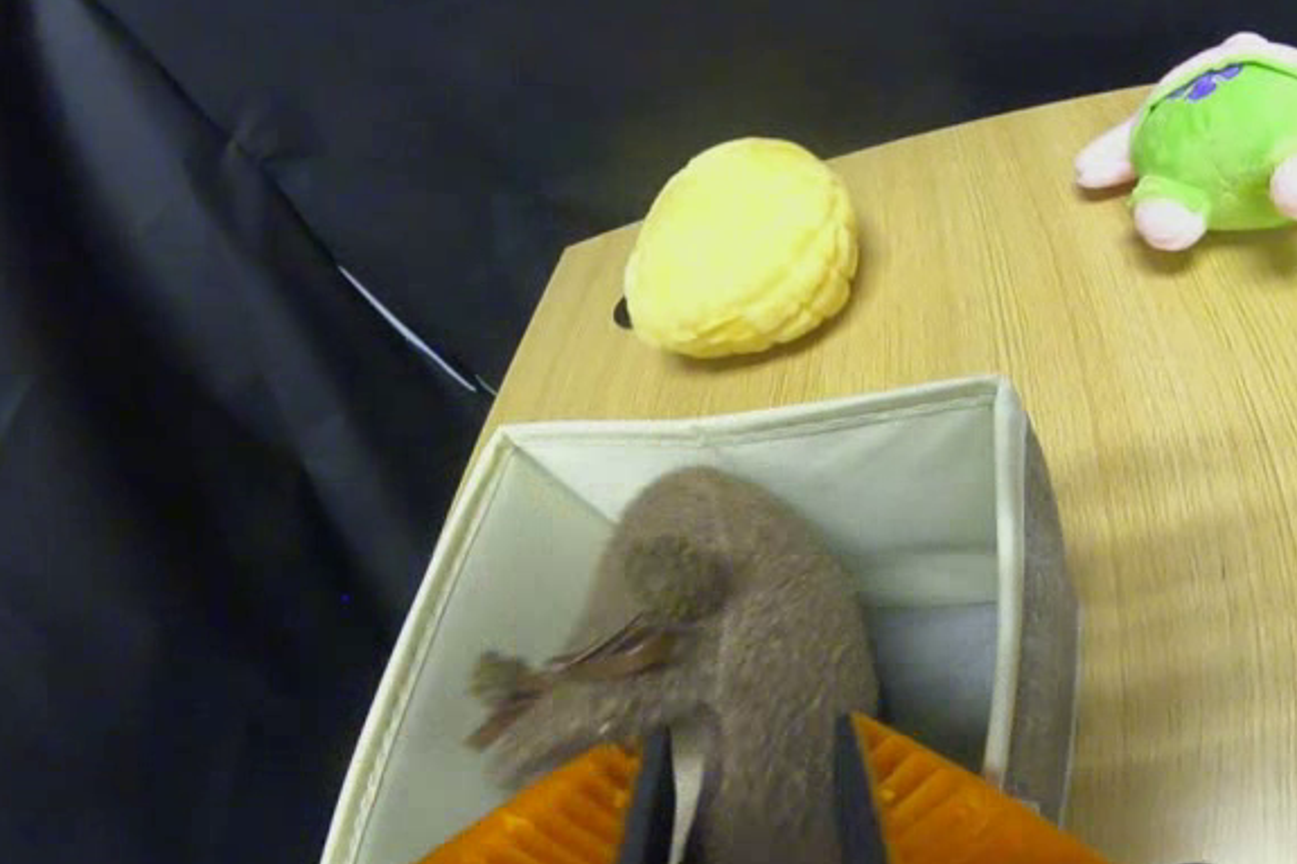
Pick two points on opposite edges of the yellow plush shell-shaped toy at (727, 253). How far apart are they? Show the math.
Real size ~ 16.3 cm
Edges: (618, 290), (856, 210)
Apparent size = sqrt((856 - 618)**2 + (290 - 210)**2) = 251 px
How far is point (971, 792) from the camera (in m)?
0.105
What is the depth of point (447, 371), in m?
1.037
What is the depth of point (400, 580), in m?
0.870
